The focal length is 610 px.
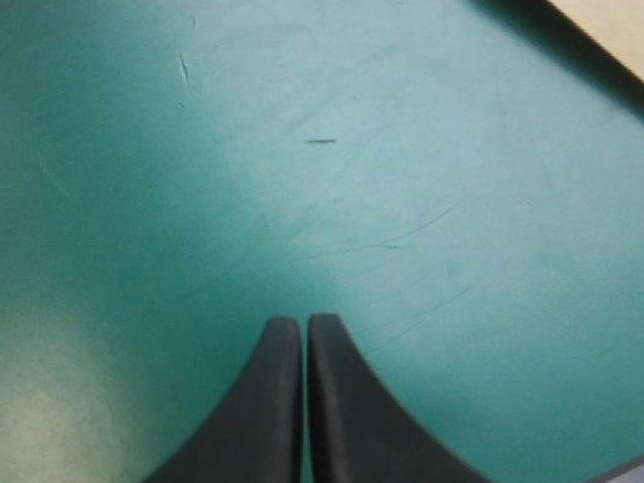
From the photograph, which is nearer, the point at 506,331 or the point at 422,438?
the point at 422,438

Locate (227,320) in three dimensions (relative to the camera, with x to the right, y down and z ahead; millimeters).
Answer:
(-29, 24, 192)

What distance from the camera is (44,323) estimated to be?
19.0 cm

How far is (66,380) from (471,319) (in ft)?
0.411

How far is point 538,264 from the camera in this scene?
0.648ft

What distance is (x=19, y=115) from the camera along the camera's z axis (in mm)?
193

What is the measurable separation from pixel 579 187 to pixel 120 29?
157mm

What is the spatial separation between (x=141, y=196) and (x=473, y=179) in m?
0.106

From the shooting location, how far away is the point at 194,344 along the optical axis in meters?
0.191

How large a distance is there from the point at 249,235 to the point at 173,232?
2.4cm

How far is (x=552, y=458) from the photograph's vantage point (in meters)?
0.194

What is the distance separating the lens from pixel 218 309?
192 mm

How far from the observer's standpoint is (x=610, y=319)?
19.7 centimetres

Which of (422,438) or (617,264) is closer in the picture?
(422,438)

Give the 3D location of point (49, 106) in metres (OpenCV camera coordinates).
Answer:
(-0.088, -0.044, 0.194)

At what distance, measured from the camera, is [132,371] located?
7.48 inches

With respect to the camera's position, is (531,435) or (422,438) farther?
(531,435)

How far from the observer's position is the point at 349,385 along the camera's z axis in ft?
0.298

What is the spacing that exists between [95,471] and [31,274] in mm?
62

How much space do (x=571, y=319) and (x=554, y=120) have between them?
0.063 meters

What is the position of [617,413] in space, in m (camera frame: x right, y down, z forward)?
(0.089, 0.052, 0.196)
